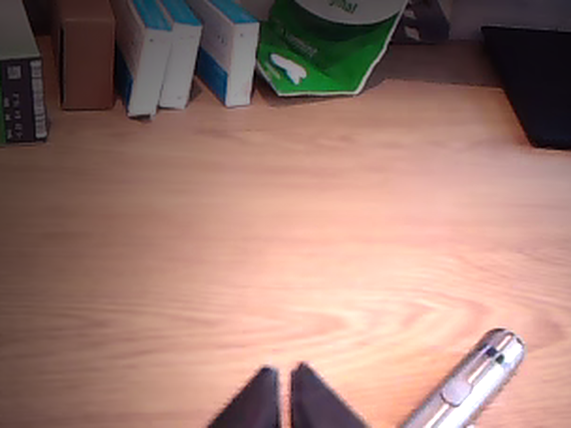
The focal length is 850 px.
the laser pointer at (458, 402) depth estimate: 11.5 inches
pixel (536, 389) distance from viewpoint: 12.7 inches
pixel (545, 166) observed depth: 18.8 inches
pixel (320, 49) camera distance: 22.3 inches
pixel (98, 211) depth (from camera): 15.6 inches
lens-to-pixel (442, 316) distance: 13.9 inches
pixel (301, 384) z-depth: 4.9 inches
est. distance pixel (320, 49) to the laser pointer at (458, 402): 12.9 inches
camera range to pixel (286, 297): 14.0 inches
